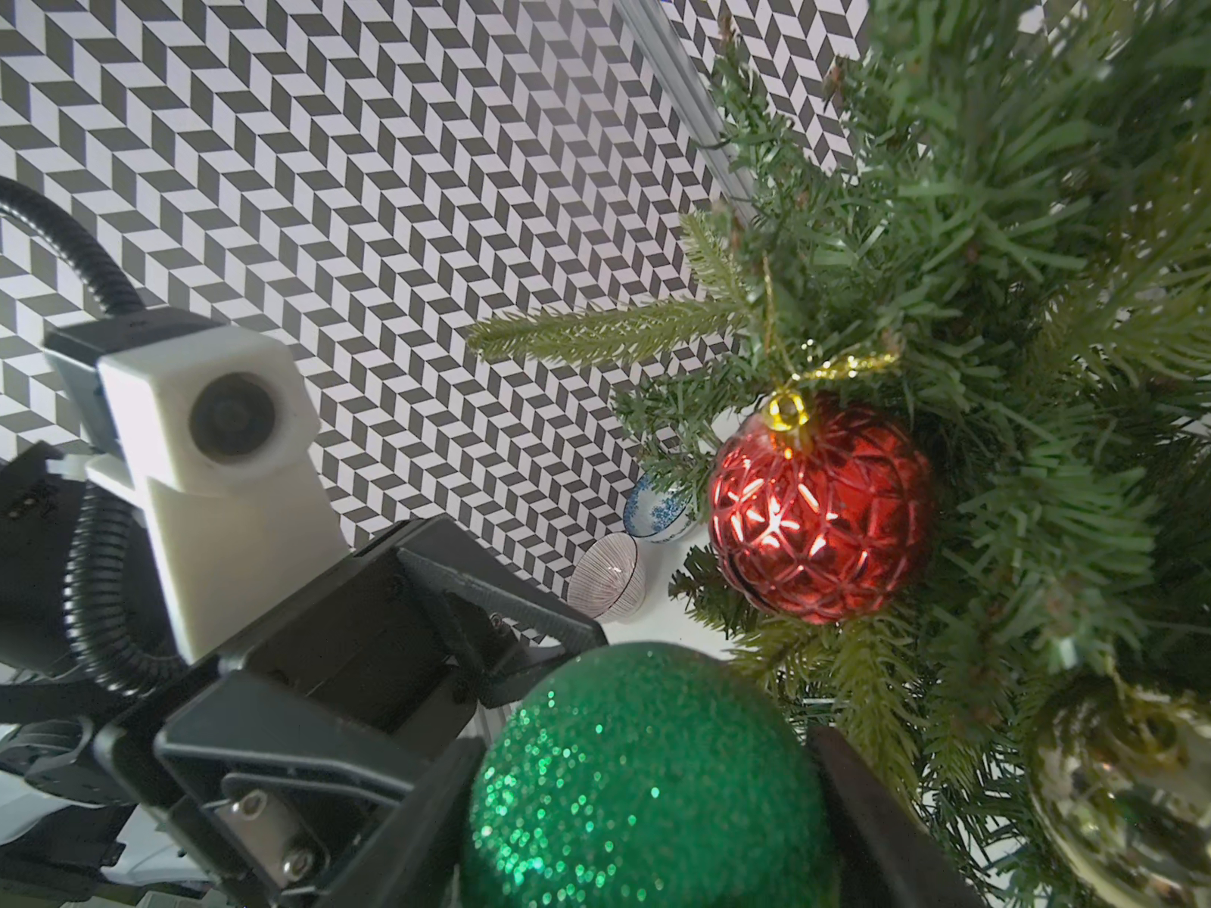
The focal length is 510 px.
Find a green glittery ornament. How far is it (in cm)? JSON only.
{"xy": [645, 792], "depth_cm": 6.7}
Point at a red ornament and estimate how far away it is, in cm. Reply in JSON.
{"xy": [822, 502], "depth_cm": 11.3}
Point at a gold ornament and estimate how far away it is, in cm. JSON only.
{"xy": [1175, 834], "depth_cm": 11.1}
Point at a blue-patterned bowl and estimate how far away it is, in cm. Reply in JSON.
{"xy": [655, 515], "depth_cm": 68.7}
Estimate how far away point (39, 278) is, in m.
0.45
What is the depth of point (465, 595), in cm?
15.6
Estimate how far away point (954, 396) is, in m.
0.11
